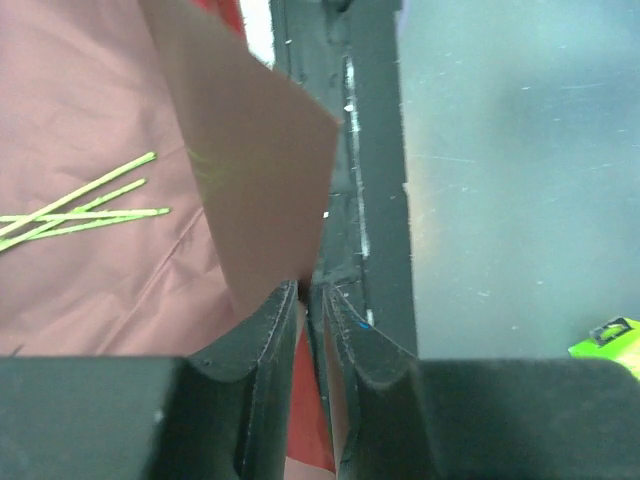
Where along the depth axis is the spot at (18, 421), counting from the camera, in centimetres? 3.1 cm
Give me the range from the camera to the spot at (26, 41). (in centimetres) 33.3 cm
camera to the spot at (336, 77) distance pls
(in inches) 15.6 in
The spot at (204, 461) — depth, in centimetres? 4.1 cm
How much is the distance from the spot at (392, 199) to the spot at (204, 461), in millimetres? 401 mm
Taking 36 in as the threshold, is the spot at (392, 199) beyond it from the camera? no
